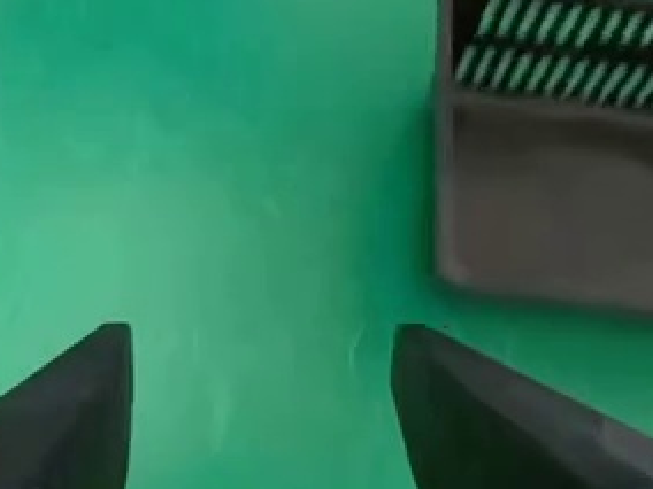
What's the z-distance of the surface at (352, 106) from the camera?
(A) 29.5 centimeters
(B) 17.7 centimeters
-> A
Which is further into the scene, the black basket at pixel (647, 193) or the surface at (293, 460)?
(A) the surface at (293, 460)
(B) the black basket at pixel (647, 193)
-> B
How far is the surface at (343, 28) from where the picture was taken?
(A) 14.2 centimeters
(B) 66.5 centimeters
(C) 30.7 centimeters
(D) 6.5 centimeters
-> C
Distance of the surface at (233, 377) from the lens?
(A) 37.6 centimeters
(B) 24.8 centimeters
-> B
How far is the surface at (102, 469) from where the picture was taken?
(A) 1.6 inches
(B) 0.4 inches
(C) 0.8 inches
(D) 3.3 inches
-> D
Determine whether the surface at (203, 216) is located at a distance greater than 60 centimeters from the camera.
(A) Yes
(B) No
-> B
